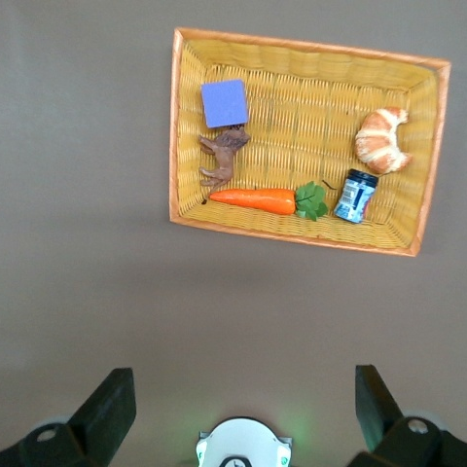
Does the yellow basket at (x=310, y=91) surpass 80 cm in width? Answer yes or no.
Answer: no
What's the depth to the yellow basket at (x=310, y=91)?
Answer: 23.4 in
